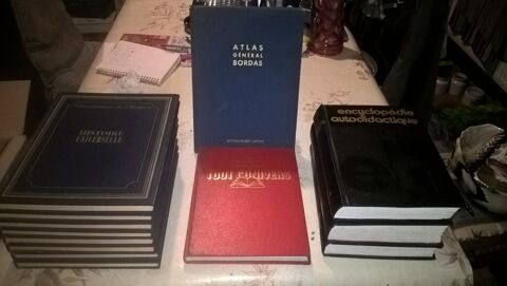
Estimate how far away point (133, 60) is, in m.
1.194
